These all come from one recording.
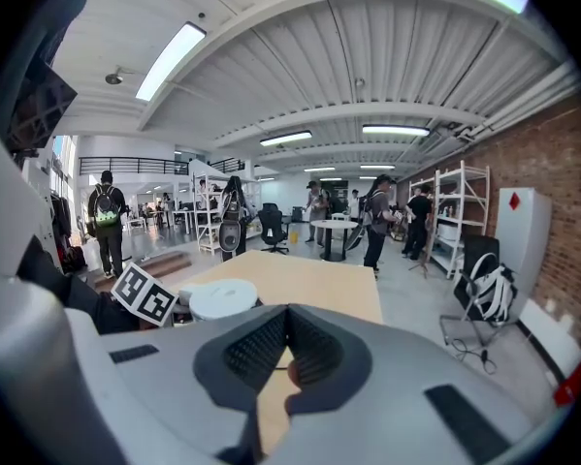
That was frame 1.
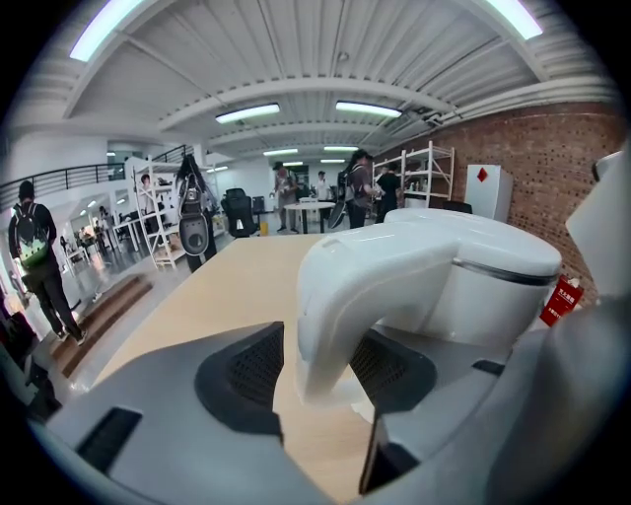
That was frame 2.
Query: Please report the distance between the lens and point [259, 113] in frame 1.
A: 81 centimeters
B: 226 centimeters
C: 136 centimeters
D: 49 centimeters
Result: B
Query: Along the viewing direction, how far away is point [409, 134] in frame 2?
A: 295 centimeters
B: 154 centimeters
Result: A
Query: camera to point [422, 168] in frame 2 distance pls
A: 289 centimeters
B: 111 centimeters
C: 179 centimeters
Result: A
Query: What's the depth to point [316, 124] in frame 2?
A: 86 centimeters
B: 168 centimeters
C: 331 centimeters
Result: C
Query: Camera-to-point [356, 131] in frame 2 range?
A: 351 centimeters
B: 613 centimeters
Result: A
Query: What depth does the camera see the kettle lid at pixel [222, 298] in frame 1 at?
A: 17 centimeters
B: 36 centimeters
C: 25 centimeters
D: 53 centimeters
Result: C
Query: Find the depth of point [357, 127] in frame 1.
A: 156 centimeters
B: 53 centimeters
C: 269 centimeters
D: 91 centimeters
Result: C
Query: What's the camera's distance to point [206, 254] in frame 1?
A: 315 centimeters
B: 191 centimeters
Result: A
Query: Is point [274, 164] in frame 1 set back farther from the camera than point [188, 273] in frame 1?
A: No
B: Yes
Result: B
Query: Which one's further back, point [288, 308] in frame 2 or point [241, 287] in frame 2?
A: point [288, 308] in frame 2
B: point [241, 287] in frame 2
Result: B
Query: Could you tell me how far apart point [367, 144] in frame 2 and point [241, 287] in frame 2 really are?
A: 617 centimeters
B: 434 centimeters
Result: A
